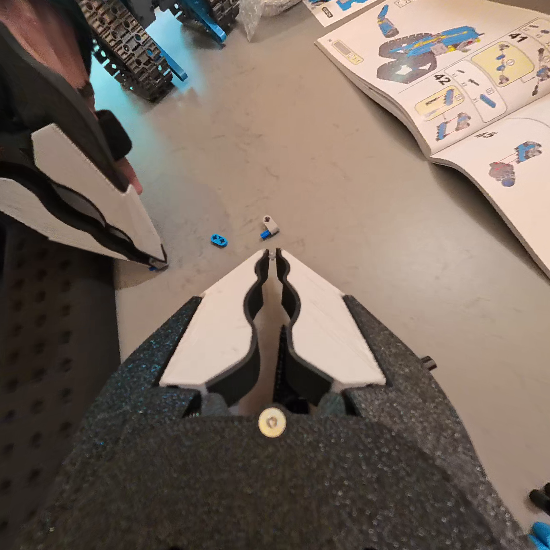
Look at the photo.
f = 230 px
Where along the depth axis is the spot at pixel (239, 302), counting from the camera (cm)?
About 9.2 cm

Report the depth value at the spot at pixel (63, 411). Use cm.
About 16.0 cm

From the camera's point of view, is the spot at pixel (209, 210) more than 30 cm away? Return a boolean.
False

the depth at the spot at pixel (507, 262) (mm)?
About 148 mm

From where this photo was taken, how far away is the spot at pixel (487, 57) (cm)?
About 17.5 cm

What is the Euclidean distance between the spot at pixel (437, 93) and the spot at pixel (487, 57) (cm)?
About 4.6 cm

